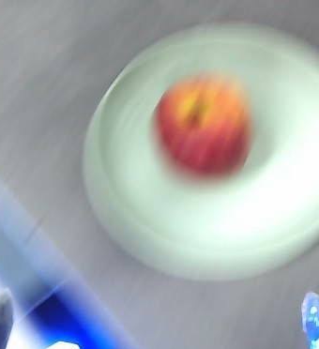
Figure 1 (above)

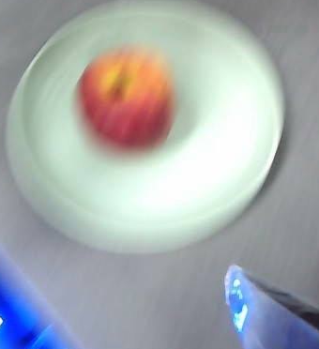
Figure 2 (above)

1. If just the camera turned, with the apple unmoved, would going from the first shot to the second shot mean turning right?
yes
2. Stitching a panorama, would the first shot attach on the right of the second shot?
no
